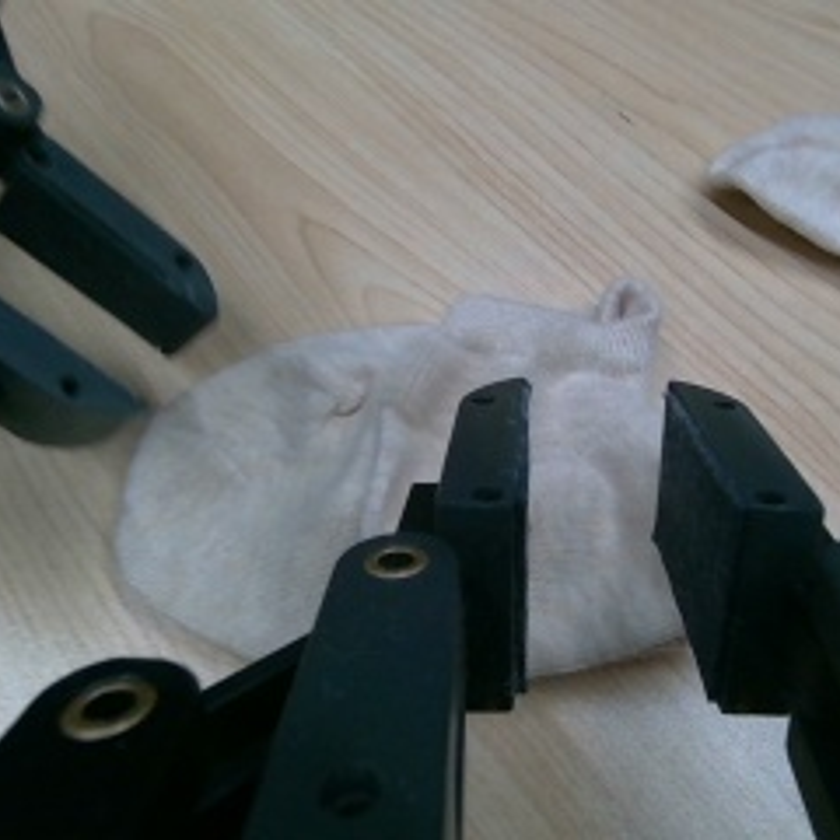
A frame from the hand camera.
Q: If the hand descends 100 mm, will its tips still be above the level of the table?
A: No
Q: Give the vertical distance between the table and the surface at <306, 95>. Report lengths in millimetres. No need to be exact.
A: Its height is 0 mm.
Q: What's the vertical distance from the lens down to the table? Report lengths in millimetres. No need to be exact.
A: The camera is at 137 mm.
